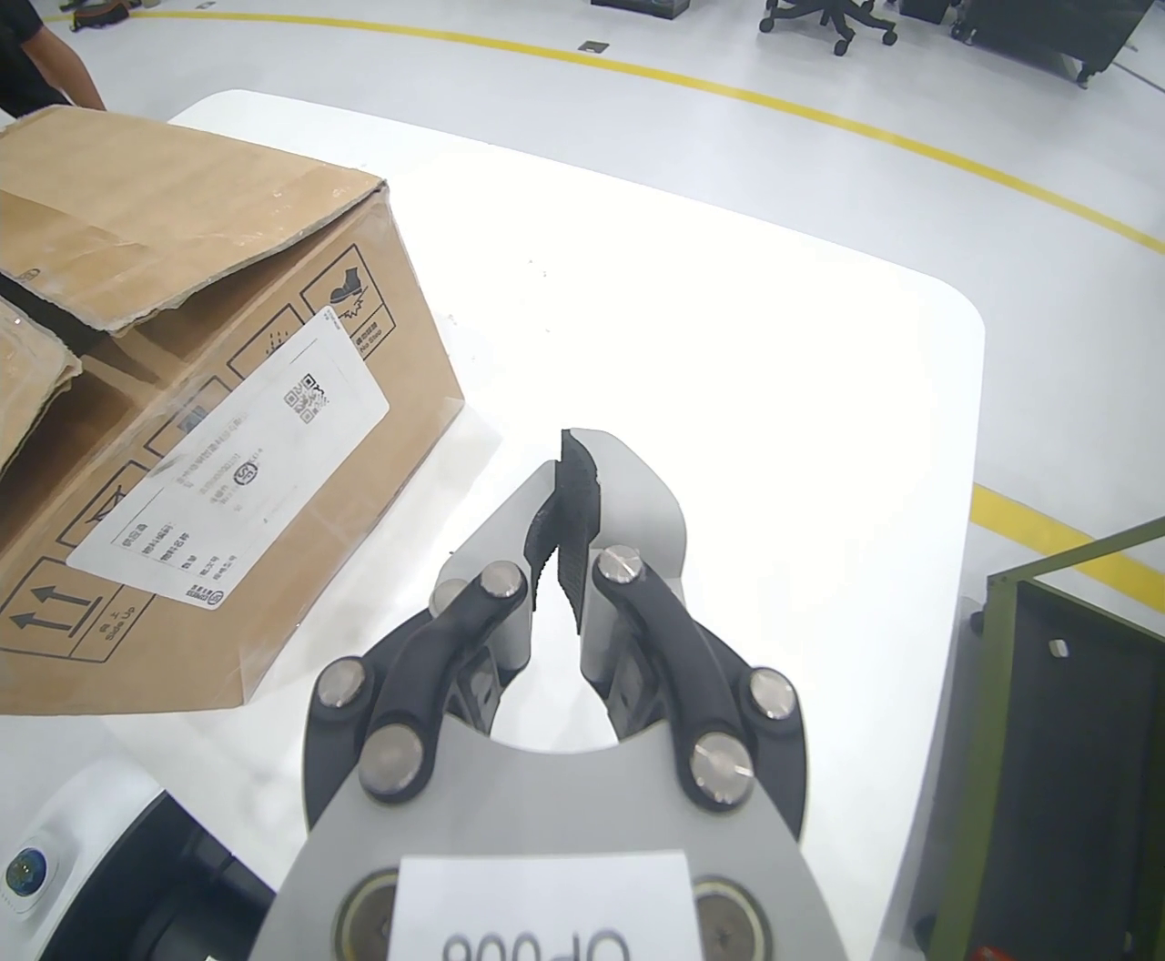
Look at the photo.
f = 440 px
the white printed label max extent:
5.0 inches
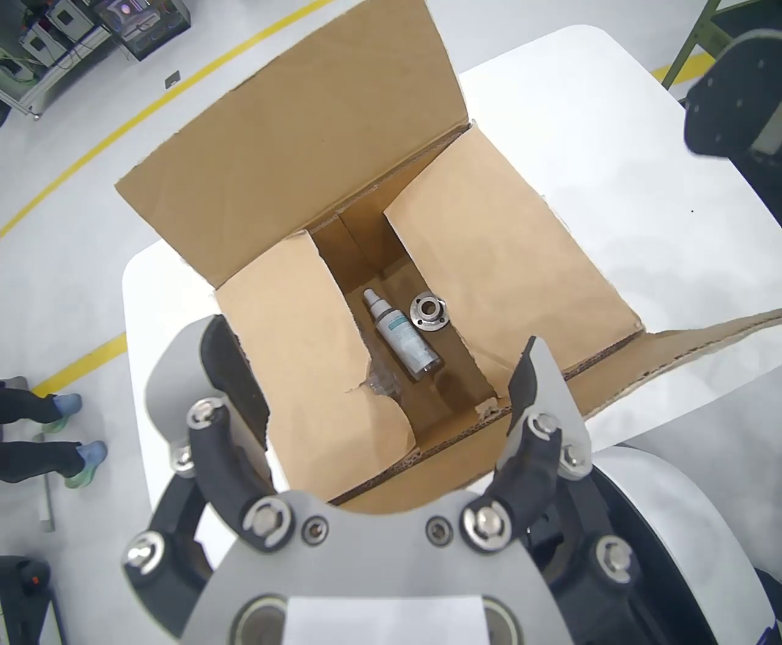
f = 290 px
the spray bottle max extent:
5.6 inches
